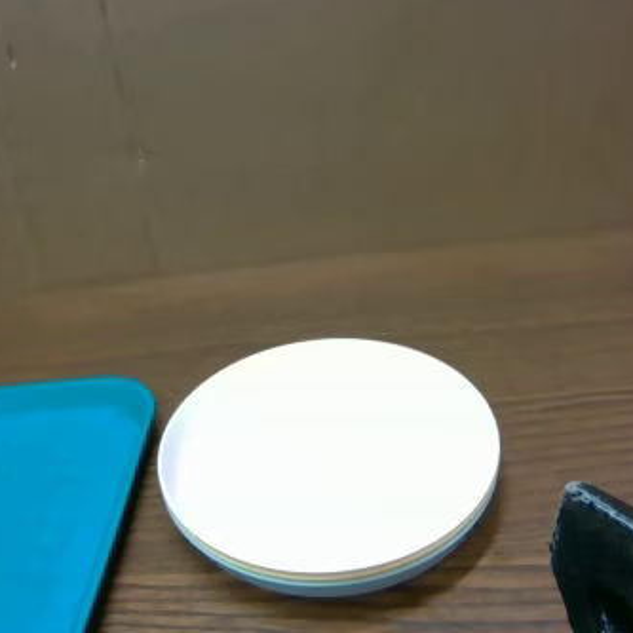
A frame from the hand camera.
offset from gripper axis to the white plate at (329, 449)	right 1.7 inches; down 6.4 inches
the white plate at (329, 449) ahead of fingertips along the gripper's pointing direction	8.5 inches
